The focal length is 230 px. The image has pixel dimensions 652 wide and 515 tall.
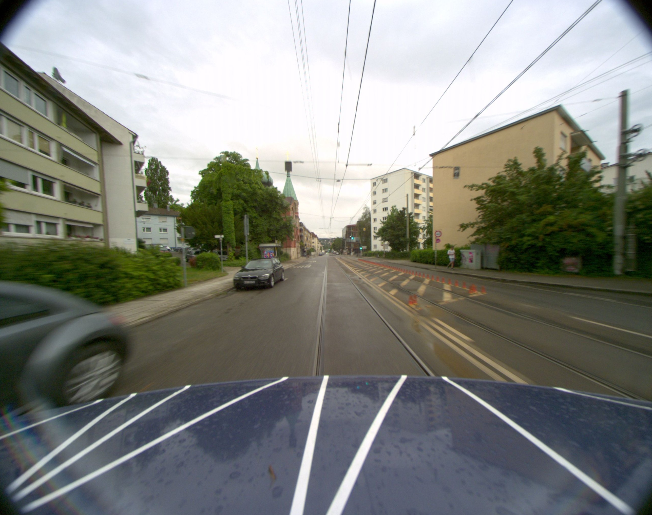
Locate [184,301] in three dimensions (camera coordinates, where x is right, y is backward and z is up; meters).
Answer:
(-5.25, -8.53, -1.62)

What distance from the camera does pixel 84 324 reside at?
8.69ft

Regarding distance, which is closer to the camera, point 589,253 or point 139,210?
point 589,253

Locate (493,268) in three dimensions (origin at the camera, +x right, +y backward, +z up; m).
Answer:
(12.73, -17.59, -0.84)

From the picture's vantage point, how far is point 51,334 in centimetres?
227

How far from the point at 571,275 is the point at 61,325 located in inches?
775

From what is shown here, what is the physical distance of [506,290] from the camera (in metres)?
9.94

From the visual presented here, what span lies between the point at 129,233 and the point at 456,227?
1371 inches

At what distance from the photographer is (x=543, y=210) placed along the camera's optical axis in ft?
46.7

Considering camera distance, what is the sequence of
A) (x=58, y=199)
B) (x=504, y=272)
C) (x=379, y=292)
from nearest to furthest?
(x=379, y=292), (x=504, y=272), (x=58, y=199)

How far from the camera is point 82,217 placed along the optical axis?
742 inches

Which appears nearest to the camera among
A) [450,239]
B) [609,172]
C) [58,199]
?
[58,199]

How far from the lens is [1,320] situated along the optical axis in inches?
78.6

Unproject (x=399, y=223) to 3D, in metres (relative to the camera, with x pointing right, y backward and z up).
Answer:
(13.29, -42.11, 6.13)

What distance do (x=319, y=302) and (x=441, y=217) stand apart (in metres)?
23.1

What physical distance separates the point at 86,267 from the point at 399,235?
39219 millimetres

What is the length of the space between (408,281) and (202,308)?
9.80 metres

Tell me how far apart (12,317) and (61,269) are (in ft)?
18.2

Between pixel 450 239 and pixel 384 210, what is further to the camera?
pixel 384 210

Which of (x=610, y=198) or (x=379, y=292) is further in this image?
(x=610, y=198)

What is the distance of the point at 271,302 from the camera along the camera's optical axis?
814cm

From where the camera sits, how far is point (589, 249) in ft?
40.6

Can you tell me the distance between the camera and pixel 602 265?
40.2ft
